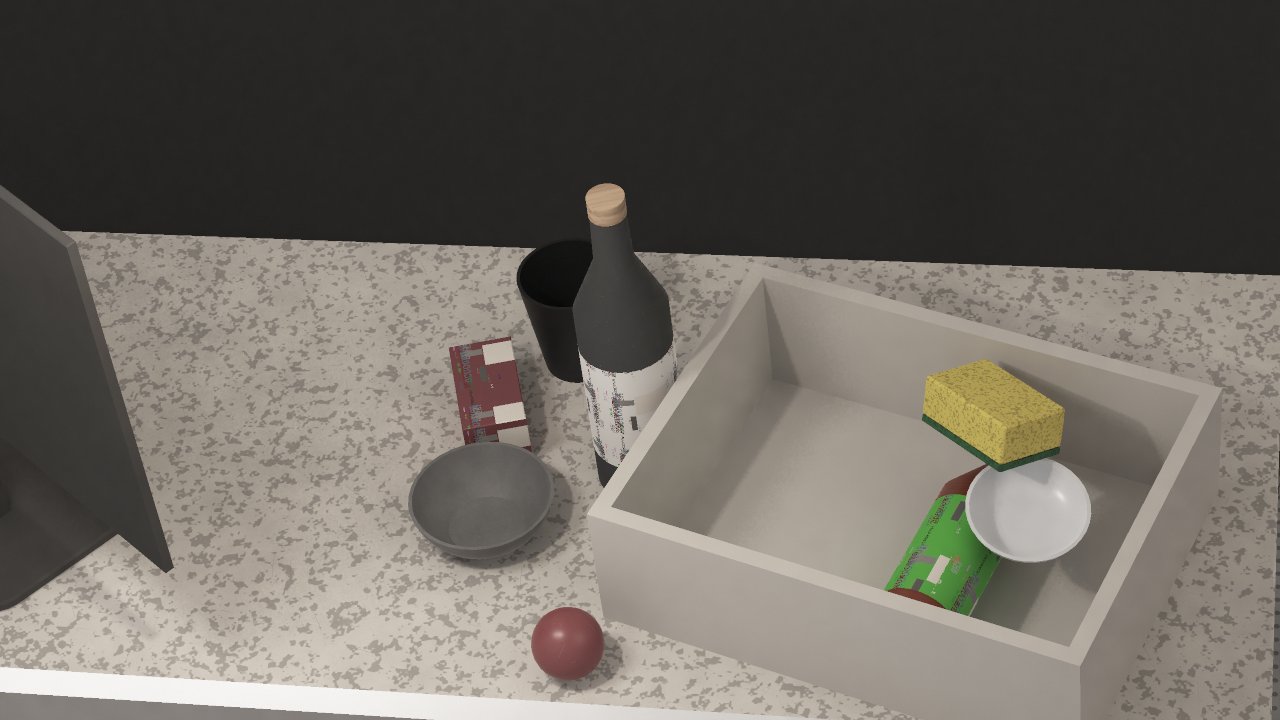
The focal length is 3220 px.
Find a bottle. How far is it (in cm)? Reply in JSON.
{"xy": [620, 334], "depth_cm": 249.3}
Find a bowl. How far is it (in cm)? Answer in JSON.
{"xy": [481, 499], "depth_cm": 263.9}
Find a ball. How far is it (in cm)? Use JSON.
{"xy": [567, 643], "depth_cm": 245.9}
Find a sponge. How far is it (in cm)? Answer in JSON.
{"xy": [993, 415], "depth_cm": 246.6}
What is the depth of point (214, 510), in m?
2.67
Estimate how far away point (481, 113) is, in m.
3.05
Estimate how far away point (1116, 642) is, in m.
2.39
